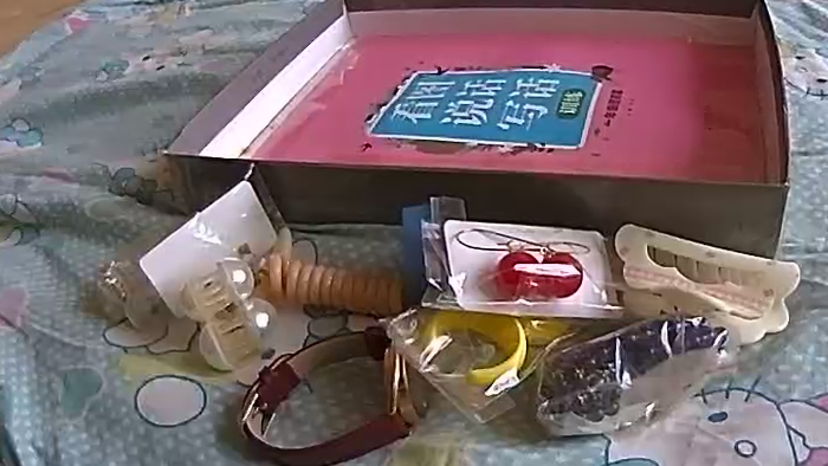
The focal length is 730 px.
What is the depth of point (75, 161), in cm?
42.3
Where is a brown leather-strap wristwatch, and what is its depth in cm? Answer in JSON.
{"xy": [280, 379], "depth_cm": 27.4}
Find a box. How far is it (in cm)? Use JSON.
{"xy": [550, 107], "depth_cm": 39.3}
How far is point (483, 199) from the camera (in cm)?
30.5
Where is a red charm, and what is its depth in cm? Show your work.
Position in the image: (524, 272)
Opposite edges: (493, 274), (583, 274)
Size in pixels = 583 - 493 = 90 px
Actual size ≈ 3.4 cm
Depth = focal length × actual size / size in pixels = 730 × 3.4 / 90 = 27.6 cm
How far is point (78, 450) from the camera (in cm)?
27.2
